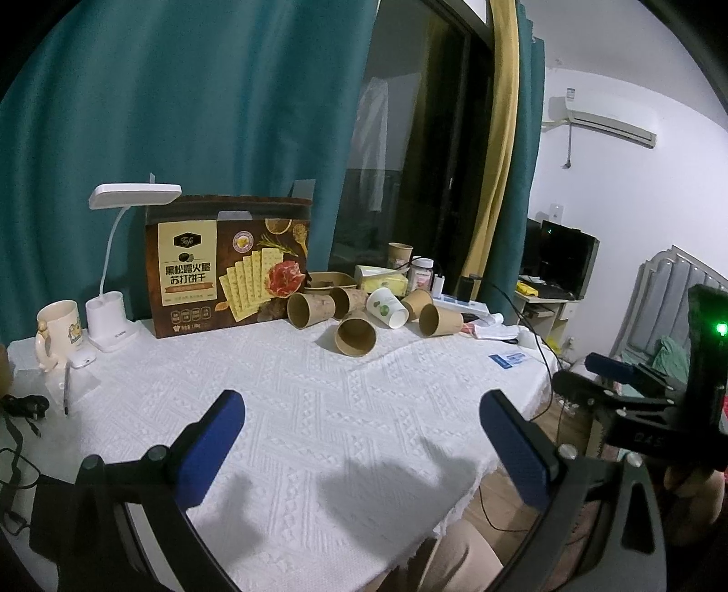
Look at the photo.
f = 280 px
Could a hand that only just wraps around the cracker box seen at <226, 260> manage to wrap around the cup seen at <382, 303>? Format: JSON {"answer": "yes"}
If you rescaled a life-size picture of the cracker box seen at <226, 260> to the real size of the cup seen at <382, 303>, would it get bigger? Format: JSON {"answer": "no"}
